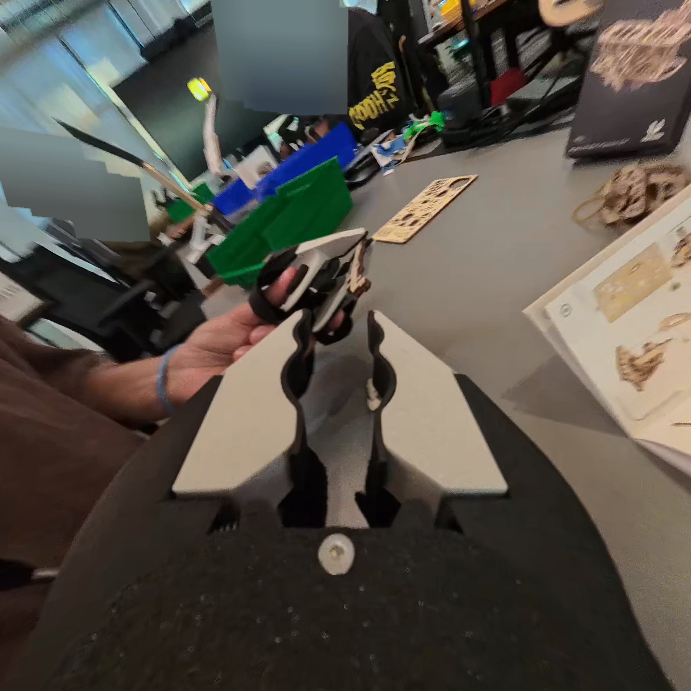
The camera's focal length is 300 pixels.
How much more depth does the black box at (638, 68) have than the built wooden model at (638, 194) in millimeters?

56 millimeters

Tell me how far into the scene the grey table at (490, 287) sits, measured from the camera. (Unit: millimeters)

299 millimeters

The open instruction booklet at (646, 335) is it farther from camera than the cut wooden sheet at (423, 209)?

no

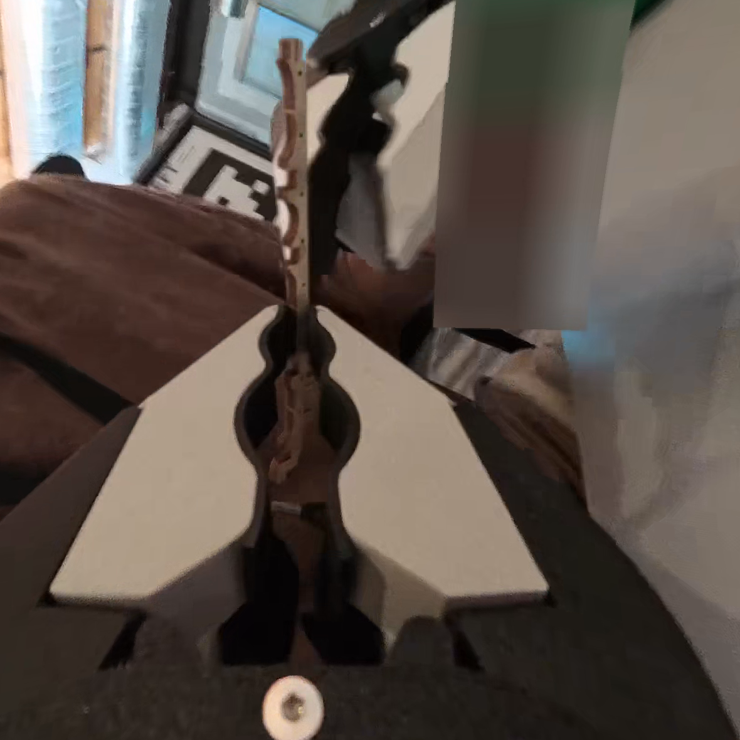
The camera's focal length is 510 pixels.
How much more depth does the point at (107, 329) have than the point at (246, 567) in millimeters?

230 millimeters

Tell me how far into the scene the thin wooden strip at (293, 177) sits, measured from the camera. (Unit: millimeters)

118 millimeters

The point at (21, 655) is it farther from camera than the point at (432, 470)?

no

